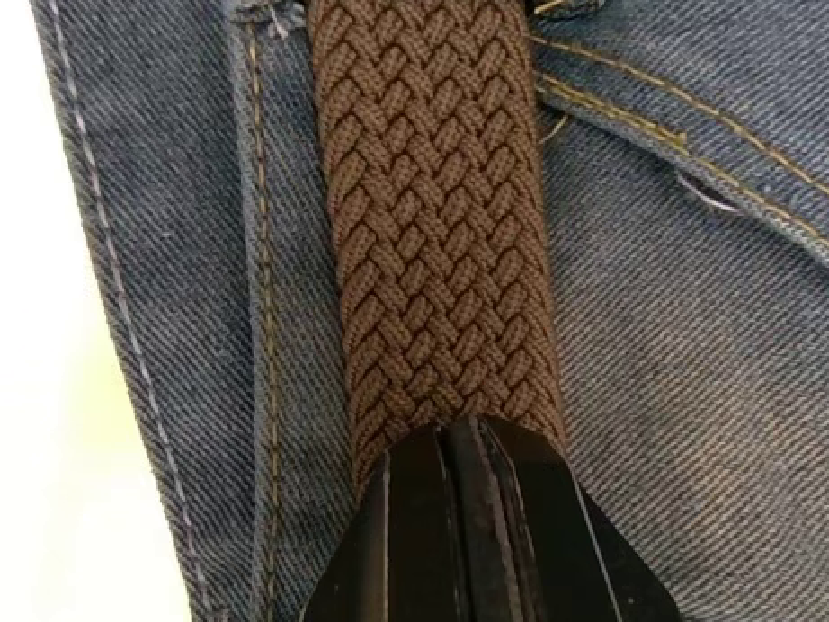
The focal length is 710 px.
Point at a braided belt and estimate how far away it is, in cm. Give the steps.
Position in the image: (439, 225)
Opposite edges: (332, 238), (541, 216)
Size in the image = √((541 − 332)² + (238 − 216)²) = 210 px
True size ≈ 2.7 cm
Depth = focal length × true size / size in the image = 710 × 2.7 / 210 = 9.1 cm
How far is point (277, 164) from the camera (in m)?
0.088
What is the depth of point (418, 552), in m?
0.063
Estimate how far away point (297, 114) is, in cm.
8.6
